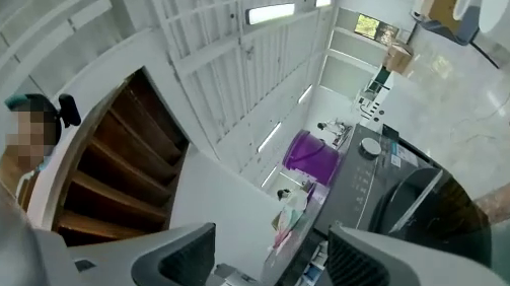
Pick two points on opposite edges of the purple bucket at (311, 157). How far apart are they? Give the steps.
Real size: about 12.6 cm
Edges: (305, 174), (320, 140)
Size in pixels = sqrt((320 - 305)^2 + (174 - 140)^2) = 37 px
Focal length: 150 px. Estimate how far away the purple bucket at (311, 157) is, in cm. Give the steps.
Distance from the camera = focal length * real size / size in pixels = 150 * 12.6 / 37 = 51.1 cm
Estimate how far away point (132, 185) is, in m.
1.070
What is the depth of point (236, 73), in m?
2.314
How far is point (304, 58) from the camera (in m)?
4.163
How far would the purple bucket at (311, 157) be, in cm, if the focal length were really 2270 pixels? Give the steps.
Distance from the camera = focal length * real size / size in pixels = 2270 * 12.6 / 37 = 773.0 cm
